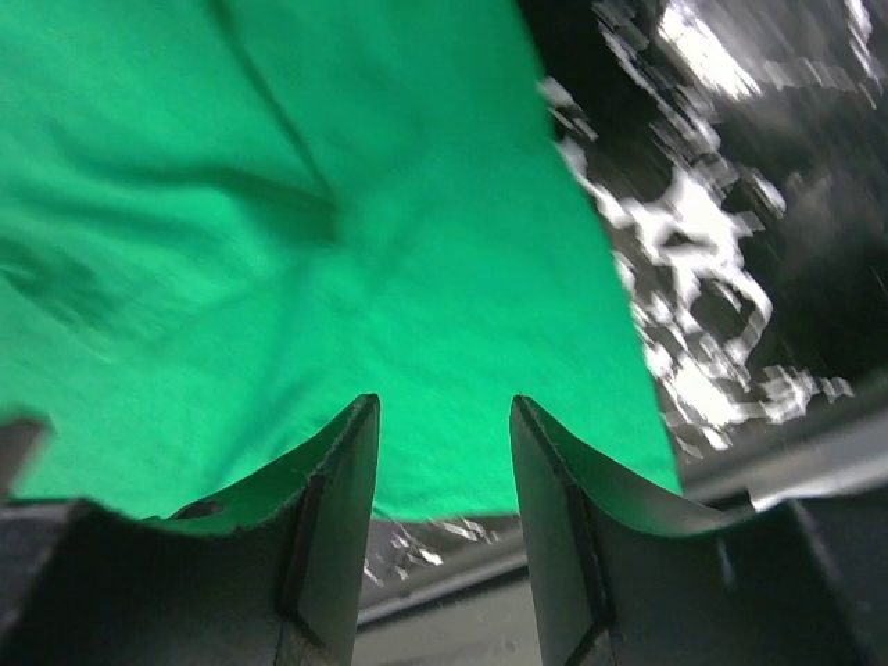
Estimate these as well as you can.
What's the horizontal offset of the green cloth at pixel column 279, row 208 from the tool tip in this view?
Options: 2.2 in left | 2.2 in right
2.2 in left
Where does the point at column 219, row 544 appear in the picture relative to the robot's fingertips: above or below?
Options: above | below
below
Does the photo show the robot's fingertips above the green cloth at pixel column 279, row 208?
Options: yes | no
no
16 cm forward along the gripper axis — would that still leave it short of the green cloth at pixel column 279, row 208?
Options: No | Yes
No
